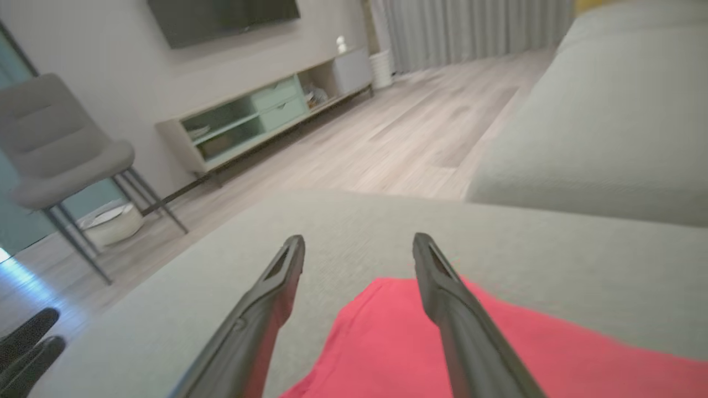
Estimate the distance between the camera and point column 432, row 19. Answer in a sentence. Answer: The depth is 309 cm.
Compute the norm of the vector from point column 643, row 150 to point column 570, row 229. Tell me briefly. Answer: Straight line: 24 cm.
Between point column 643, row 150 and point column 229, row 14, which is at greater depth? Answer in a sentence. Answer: That's point column 229, row 14.
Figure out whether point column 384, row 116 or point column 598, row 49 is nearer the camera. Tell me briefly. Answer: Point column 598, row 49.
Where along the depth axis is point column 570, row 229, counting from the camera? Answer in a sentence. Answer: It's 27 cm away.
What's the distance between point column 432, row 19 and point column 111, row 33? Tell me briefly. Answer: Roughly 307 cm.
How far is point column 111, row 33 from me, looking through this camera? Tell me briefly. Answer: 155 cm or so.
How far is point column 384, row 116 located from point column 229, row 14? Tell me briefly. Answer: Somewhere around 136 cm.
